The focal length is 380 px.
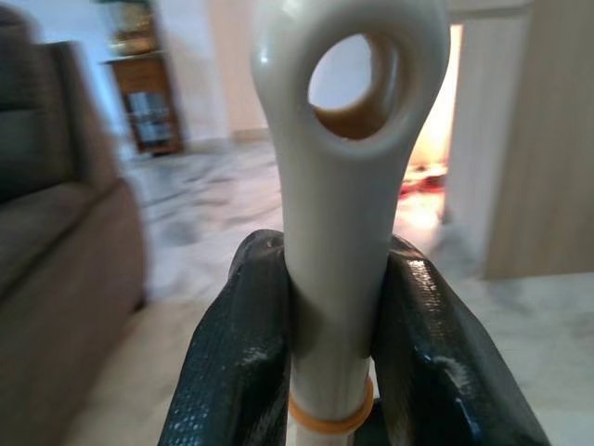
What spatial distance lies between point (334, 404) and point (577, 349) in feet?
3.804

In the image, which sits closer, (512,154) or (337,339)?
(337,339)

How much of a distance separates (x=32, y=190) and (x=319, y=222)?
1.009 metres

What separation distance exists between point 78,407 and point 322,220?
1.074m

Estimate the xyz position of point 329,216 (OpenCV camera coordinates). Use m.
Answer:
(0.005, -0.001, 0.063)

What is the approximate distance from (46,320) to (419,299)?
0.977 m

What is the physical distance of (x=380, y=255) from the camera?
0.069 m

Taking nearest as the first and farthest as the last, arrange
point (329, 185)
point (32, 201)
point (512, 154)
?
point (329, 185) → point (32, 201) → point (512, 154)

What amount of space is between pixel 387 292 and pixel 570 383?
1.083m

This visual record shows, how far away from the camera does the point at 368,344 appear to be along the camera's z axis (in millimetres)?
85

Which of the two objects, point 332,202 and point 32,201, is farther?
point 32,201

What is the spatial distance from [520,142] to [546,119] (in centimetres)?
7.9

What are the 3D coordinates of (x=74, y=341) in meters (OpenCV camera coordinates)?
(-0.517, 0.276, 0.863)

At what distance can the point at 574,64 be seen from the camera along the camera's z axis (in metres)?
0.918

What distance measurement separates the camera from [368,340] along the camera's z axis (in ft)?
0.273

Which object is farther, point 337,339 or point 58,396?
point 58,396

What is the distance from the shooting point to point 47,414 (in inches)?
32.38

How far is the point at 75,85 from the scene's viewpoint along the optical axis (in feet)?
3.061

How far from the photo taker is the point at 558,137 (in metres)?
1.003

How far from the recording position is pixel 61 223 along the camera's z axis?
849 millimetres

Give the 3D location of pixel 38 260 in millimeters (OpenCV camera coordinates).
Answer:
(-568, 85, 818)

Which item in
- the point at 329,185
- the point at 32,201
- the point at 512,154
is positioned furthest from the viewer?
the point at 512,154

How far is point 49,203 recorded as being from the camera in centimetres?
84.2
